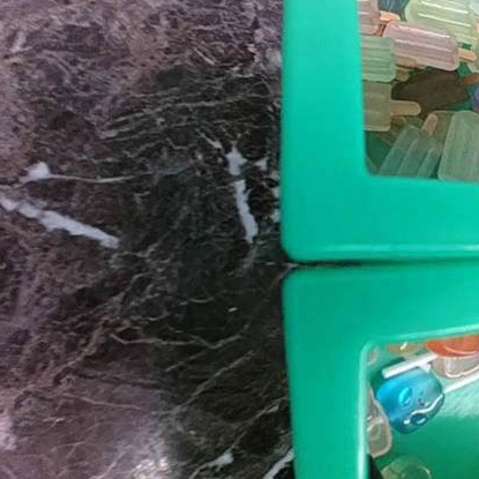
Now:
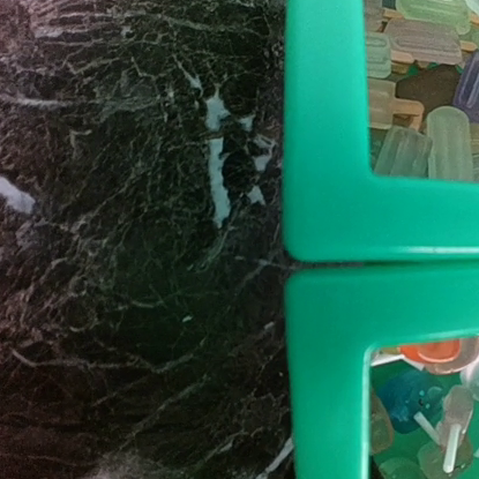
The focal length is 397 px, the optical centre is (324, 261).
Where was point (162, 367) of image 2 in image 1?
[216, 344]
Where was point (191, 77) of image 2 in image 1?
[212, 142]
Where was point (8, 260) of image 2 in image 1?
[106, 278]
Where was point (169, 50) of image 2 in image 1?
[193, 126]
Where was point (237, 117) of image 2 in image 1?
[253, 162]
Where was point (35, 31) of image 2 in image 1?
[99, 135]
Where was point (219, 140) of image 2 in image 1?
[242, 181]
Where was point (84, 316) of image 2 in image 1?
[158, 310]
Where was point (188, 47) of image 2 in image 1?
[207, 121]
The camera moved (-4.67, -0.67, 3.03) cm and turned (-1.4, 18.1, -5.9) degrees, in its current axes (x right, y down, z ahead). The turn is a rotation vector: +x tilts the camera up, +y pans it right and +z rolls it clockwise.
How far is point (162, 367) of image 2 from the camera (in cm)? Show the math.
In image 1: (216, 344)
Lens distortion: too large to triangulate
Depth ≈ 10.3 cm
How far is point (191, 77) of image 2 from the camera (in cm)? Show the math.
In image 1: (212, 142)
Lens distortion: too large to triangulate
Depth ≈ 9.8 cm
